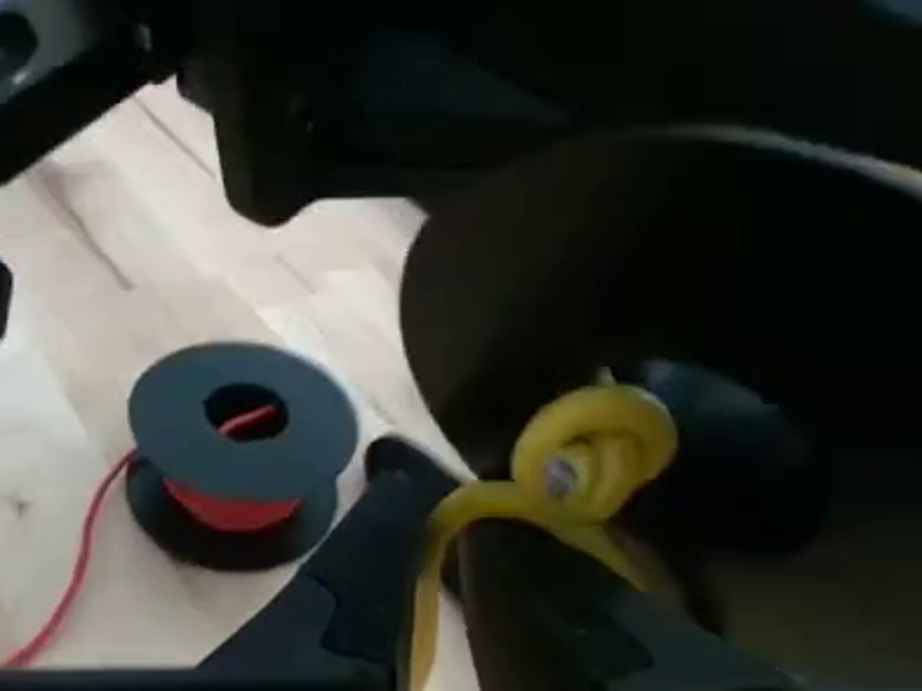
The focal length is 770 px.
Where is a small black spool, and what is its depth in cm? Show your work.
Pixel: (215, 379)
Opposite edges: (235, 570), (247, 343)
Span in pixels = √((247 - 235)² + (570 - 343)²) = 227 px
Physical span ≈ 7.2 cm
Depth = focal length × physical span / span in pixels = 770 × 7.2 / 227 = 24.4 cm
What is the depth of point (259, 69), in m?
0.08
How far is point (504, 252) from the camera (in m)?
0.08
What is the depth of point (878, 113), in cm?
6.4
